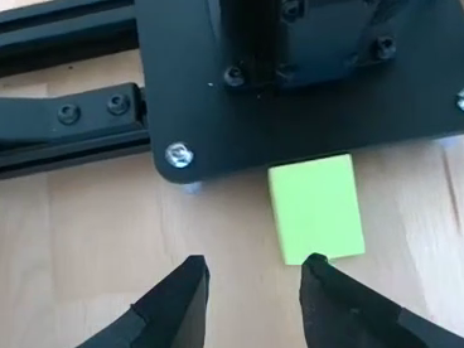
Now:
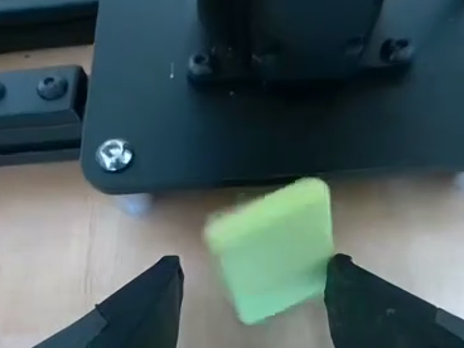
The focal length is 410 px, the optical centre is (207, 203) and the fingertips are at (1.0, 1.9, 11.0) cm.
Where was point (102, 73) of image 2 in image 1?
[155, 88]
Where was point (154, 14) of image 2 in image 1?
[187, 33]
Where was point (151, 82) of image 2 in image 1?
[195, 91]
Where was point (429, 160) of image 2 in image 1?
[409, 134]
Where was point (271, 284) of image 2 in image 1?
[303, 233]
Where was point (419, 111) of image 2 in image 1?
[400, 96]
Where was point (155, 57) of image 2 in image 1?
[193, 68]
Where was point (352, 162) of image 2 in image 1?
[354, 141]
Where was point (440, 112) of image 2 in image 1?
[416, 95]
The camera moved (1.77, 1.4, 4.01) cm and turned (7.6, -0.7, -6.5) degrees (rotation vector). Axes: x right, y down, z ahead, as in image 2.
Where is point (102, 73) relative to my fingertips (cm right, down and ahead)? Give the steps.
Same point in image 1: (155, 88)
Lens distortion: small
Without the rotation = (155, 88) rotated by (-7.6, 0.7, 6.5) degrees = (171, 140)
Disparity in x = 171 - 102 = 69 px
Pixels from centre = 171 - 207 = -36 px
Depth = (focal length * move right - pixels from centre * move ahead) / disparity = (410 * 1.77 - (-36) * 4.01) / 69 = (725.7 - (-144.36)) / 69 = 870.06 / 69 = 12.6 cm
Right of the camera = (x - centre x) * depth / focal length = (102 - 207) * 12.6 / 410 = -3.2 cm
Down from the camera = (y - centre y) * depth / focal length = (73 - 203) * 12.6 / 410 = -4.0 cm
From the fingertips = (right, down, depth) - fingertips = (-3.2, -4.0, 12.6) - (1.0, 1.9, 11.0) = (-4.2, -5.9, 1.6) cm
If I closed now, would that point be between the fingertips? no
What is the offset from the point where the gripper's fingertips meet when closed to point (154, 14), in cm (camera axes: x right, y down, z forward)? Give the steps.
Same point in image 1: (187, 33)
Lens distortion: small
Without the rotation = (187, 33) rotated by (-7.6, 0.7, 6.5) degrees = (208, 93)
Disparity in y = 93 - 14 = 79 px
Pixels from centre = 93 - 203 = -110 px
Depth = (focal length * move down - pixels from centre * move ahead) / disparity = (410 * 1.4 - (-110) * 4.01) / 79 = (574 - (-441.1)) / 79 = 1015.1 / 79 = 12.8 cm
Right of the camera = (x - centre x) * depth / focal length = (154 - 207) * 12.8 / 410 = -1.7 cm
Down from the camera = (y - centre y) * depth / focal length = (14 - 203) * 12.8 / 410 = -5.9 cm
From the fingertips = (right, down, depth) - fingertips = (-1.7, -5.9, 12.8) - (1.0, 1.9, 11.0) = (-2.7, -7.8, 1.8) cm
If I closed now, would that point be between the fingertips? no
